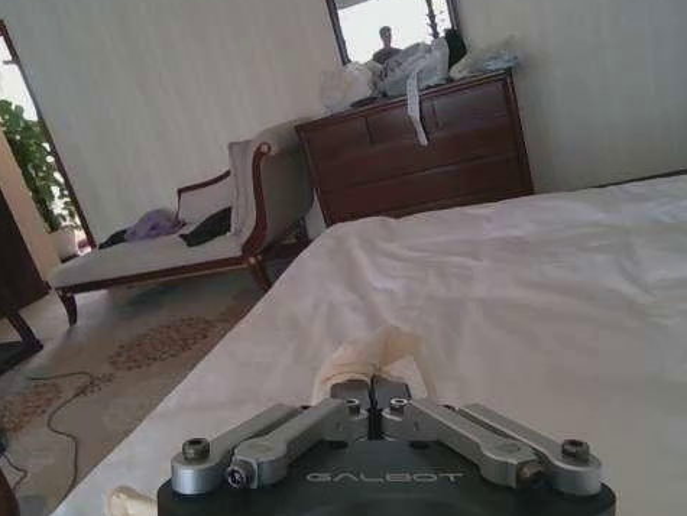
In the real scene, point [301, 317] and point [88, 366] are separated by 2.30 metres, point to point.
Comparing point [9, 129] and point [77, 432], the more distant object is point [9, 129].
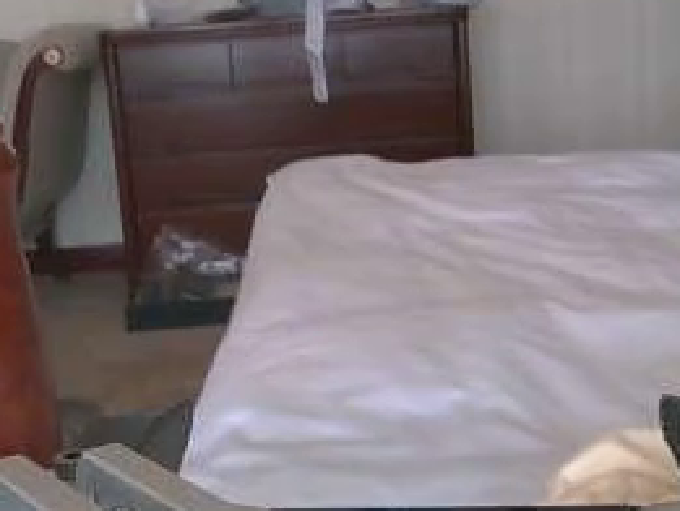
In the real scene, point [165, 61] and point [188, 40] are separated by 0.10 metres, point to point.
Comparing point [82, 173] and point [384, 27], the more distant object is point [82, 173].
